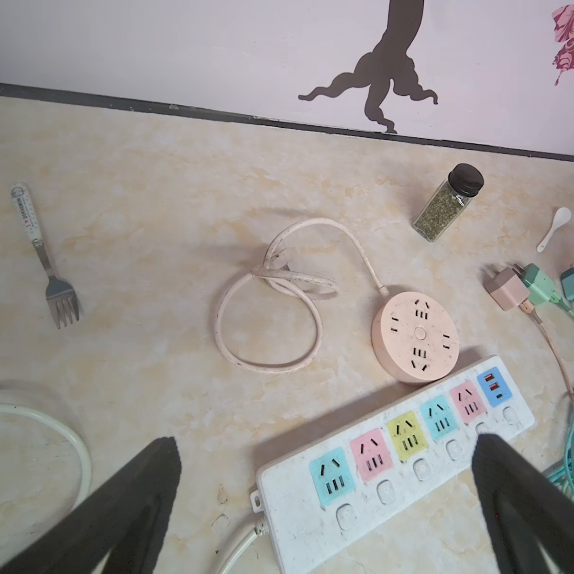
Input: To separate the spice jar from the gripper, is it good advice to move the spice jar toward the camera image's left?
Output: No
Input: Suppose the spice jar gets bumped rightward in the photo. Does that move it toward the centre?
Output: No
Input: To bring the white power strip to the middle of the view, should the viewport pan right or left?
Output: Right
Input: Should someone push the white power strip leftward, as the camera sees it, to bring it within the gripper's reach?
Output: Yes
